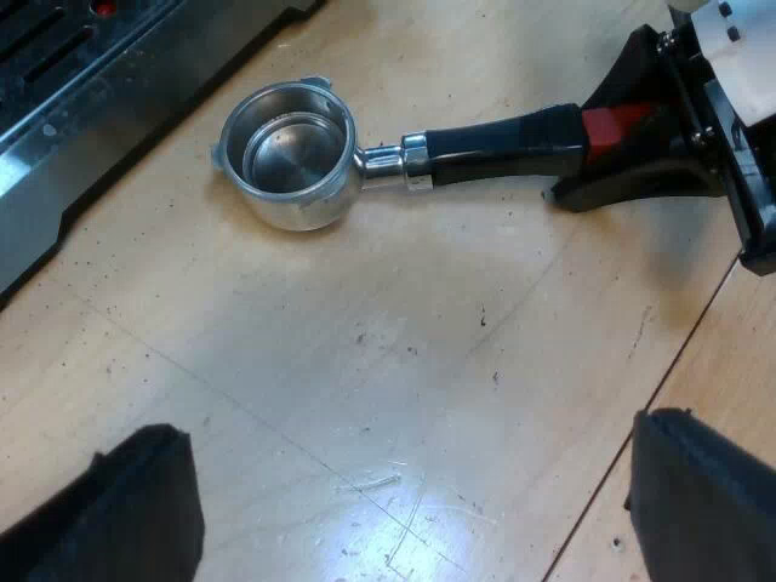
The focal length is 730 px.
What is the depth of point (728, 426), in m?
0.334
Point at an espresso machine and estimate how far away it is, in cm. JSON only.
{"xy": [73, 109], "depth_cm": 29.3}
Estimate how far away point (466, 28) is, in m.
0.408
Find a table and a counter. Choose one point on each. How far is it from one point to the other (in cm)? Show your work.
Table: pixel (401, 364), depth: about 32.5 cm
Counter: pixel (461, 364), depth: about 32.9 cm
Gap in the image plane: about 2.7 cm
Depth gap = 32.9 - 32.5 = 0.4 cm
Total distance = sqrt(gap in the image plane^2 + depth gap^2) = sqrt(2.7^2 + 0.4^2) = 2.7 cm
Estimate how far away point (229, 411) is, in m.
0.306
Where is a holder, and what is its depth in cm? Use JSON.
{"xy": [291, 152], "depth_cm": 33.4}
